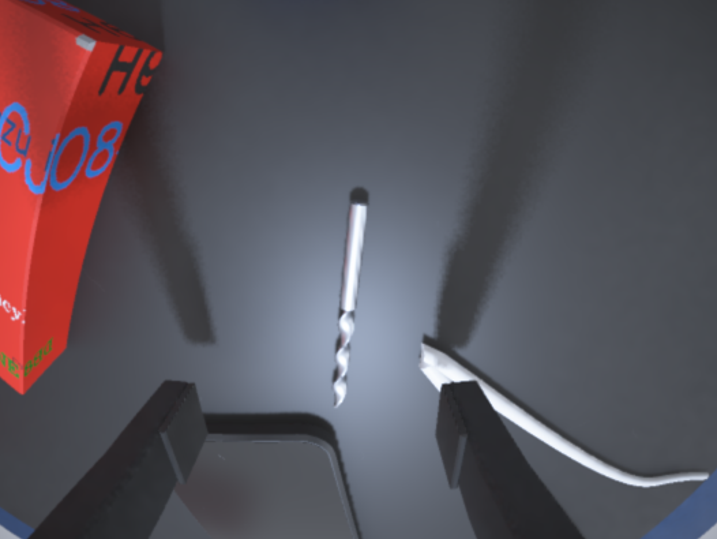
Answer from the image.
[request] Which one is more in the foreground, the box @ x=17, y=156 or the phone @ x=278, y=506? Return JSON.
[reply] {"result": "box"}
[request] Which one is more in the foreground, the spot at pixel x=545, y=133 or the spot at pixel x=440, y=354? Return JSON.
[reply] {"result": "spot at pixel x=545, y=133"}
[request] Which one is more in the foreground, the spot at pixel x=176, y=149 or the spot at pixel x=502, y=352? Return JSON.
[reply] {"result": "spot at pixel x=176, y=149"}
